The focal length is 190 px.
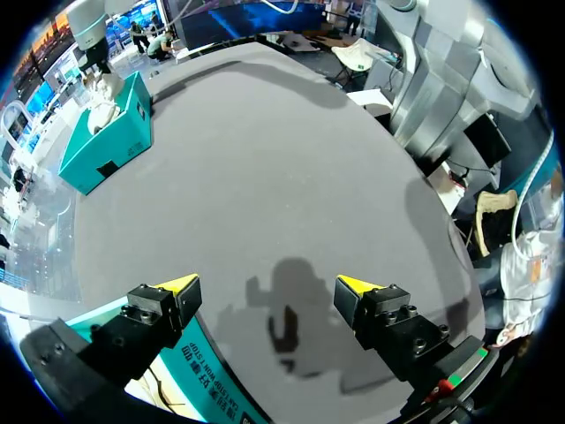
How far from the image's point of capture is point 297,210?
342 mm

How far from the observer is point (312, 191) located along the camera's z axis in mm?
357

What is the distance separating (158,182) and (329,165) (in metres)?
0.39

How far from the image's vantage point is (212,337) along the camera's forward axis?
0.829ft

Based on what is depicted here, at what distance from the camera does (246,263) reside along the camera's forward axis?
0.31 m

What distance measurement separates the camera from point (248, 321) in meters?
0.27

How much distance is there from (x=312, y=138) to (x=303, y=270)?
29.4cm

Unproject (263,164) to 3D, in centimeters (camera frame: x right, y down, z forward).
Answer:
(-2.7, -9.6, 38.0)

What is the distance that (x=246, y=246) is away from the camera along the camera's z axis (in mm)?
316

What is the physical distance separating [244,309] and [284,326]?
71mm

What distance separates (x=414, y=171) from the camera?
38.0 cm

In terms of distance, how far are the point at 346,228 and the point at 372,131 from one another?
0.30 metres

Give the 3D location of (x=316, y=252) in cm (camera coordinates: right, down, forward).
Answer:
(6.9, 7.1, 31.3)

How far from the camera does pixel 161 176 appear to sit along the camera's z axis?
1.226ft

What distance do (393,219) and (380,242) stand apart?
63mm

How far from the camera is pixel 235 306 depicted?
277mm

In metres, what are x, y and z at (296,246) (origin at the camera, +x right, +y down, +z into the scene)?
(0.034, 0.062, 0.316)

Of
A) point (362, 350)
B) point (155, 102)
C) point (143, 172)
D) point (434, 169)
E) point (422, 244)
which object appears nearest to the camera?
point (362, 350)

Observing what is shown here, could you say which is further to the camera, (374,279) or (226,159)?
(226,159)

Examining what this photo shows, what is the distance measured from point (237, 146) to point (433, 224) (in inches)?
19.82

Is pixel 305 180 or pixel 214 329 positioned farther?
pixel 305 180

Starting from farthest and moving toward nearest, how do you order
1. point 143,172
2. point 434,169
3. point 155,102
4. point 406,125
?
point 434,169
point 406,125
point 155,102
point 143,172
